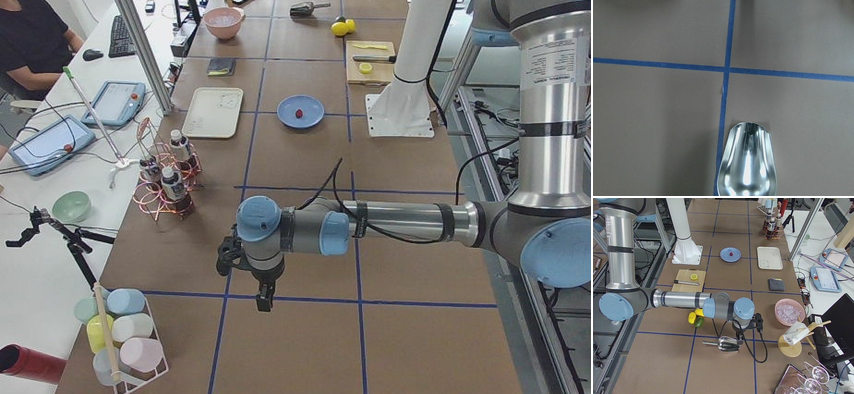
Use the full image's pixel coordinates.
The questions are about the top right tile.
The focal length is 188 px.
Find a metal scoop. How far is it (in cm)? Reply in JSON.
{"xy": [747, 163], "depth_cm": 32.4}
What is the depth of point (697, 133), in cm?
35.2
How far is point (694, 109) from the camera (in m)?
0.353
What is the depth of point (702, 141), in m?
0.352
